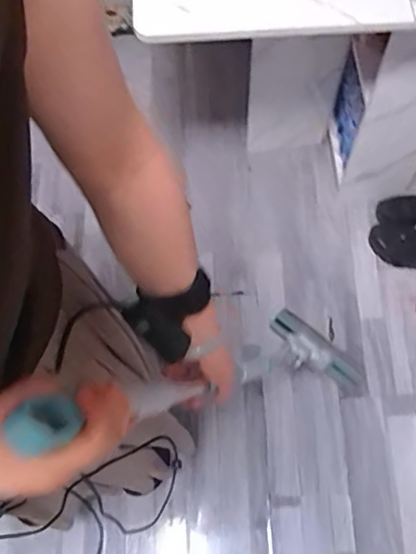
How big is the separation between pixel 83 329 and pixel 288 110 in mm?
1336

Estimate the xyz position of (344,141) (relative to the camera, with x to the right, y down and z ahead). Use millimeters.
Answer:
(381, -377, 1514)

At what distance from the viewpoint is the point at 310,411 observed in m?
1.332

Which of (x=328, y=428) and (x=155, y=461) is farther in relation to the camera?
(x=328, y=428)

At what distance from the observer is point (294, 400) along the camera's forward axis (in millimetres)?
1346

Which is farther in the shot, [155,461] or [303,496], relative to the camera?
[303,496]

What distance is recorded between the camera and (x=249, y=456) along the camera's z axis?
1297 mm

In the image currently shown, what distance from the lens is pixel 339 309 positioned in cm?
143.9

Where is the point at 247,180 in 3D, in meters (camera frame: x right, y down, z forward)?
(0.120, -0.286, 1.631)

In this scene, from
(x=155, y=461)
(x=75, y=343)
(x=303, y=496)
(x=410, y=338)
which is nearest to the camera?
(x=75, y=343)

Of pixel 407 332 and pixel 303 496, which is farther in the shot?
pixel 407 332

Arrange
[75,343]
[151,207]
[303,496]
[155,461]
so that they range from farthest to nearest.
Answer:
[303,496], [155,461], [75,343], [151,207]

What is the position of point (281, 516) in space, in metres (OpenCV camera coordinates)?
(0.174, 0.564, 1.229)

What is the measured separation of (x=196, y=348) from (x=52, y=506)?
55.5 cm

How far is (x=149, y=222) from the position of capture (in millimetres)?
448

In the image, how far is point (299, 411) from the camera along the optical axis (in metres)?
1.333

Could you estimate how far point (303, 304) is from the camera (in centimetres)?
144.8

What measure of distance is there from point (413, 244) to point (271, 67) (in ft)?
2.398

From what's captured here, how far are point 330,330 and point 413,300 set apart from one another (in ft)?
0.775

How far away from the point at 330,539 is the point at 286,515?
11.2 cm

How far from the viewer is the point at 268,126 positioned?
1.687 meters

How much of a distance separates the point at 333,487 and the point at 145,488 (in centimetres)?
46.7

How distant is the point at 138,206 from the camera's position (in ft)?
1.423
